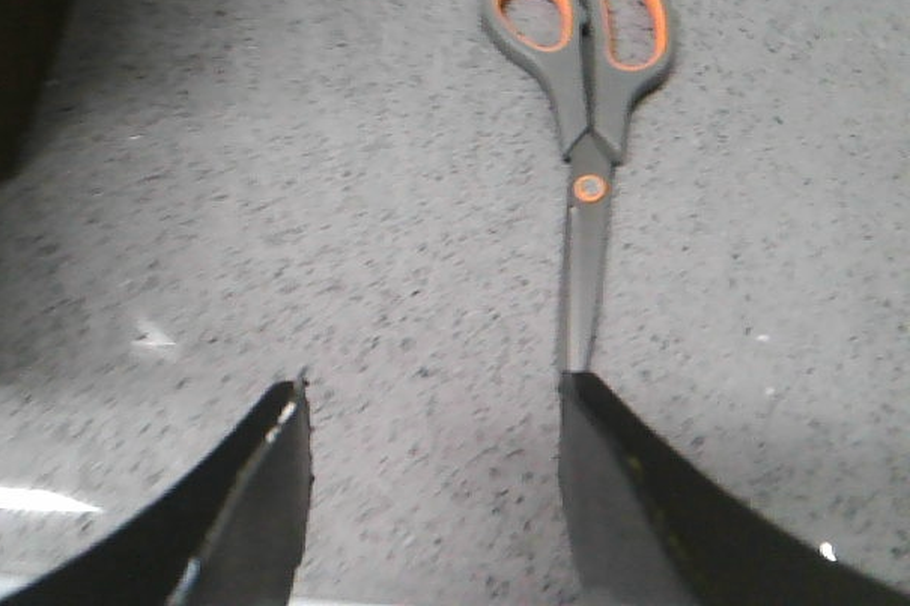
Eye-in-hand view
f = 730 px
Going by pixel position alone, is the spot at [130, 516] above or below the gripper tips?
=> Below
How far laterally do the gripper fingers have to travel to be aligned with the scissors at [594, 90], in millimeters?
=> Right: 66 mm
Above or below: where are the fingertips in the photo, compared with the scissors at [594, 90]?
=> Below
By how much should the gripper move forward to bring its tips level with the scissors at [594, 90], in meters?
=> 0.19 m
